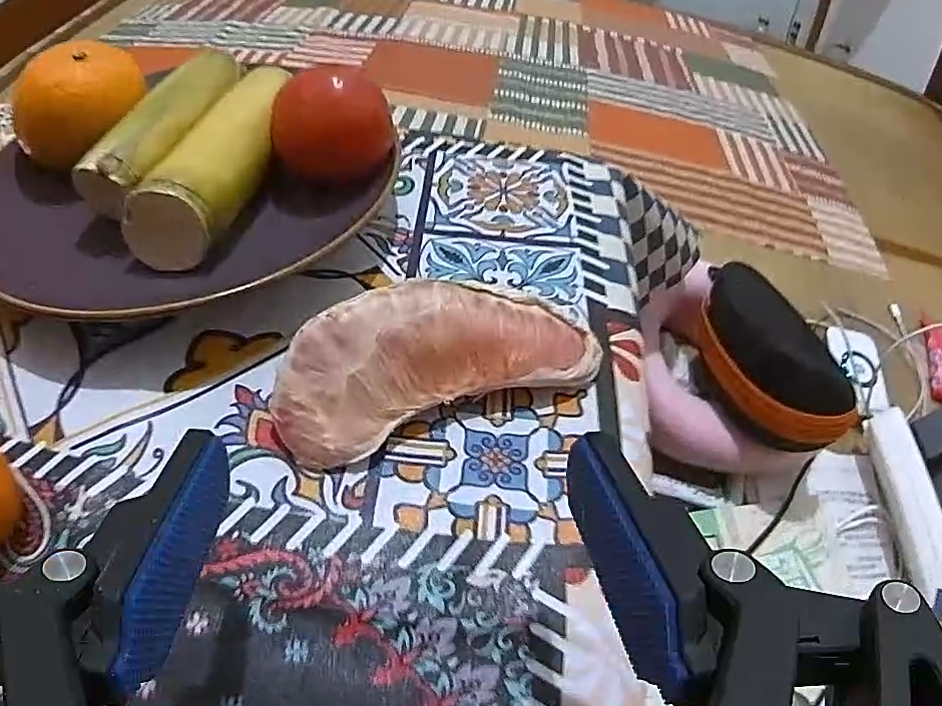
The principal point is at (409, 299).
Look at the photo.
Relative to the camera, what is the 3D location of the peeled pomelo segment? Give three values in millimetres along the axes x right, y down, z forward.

(-1, 18, 182)

